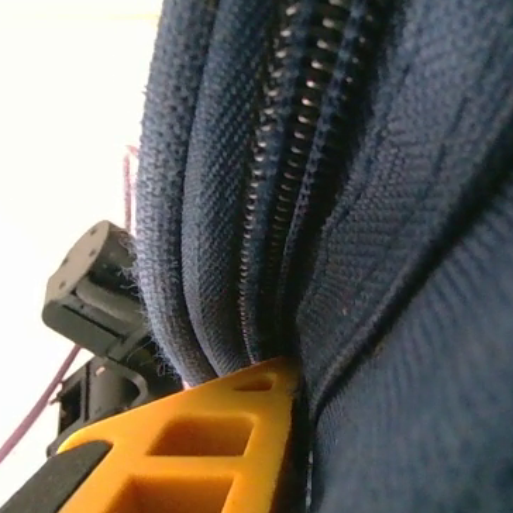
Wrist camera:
Which vertical way does the arm shift, in its camera's picture, to aim straight at the zip at pixel 313,54? Answer: Move up in the image.
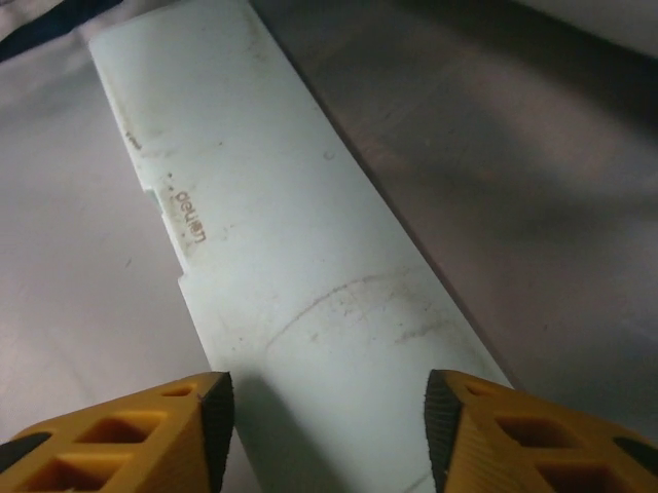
Which vertical way does the arm shift, in its camera's picture, to aim straight at the flat white case at pixel 308,257? Answer: Move up in the image.
